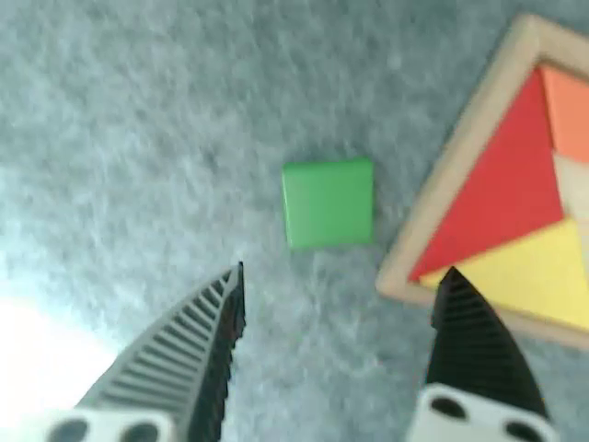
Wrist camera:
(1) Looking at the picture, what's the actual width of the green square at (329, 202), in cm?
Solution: 3.4 centimetres
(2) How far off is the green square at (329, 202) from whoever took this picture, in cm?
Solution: 15.8 centimetres
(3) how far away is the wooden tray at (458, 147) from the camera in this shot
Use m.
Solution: 0.149 metres
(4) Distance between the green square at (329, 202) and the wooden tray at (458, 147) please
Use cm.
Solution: 5.0 centimetres
